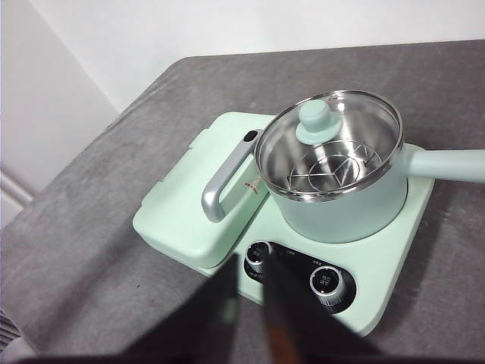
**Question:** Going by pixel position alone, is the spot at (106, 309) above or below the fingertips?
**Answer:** below

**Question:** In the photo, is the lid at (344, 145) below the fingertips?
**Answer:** no

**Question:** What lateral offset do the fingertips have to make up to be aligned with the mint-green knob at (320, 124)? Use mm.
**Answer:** right: 71 mm

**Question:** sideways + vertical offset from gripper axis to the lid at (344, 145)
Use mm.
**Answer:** right: 115 mm, then down: 38 mm

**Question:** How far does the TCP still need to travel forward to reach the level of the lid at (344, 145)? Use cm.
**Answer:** 29.5 cm

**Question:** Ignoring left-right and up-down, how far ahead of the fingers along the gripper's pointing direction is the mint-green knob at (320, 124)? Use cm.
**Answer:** 23.1 cm

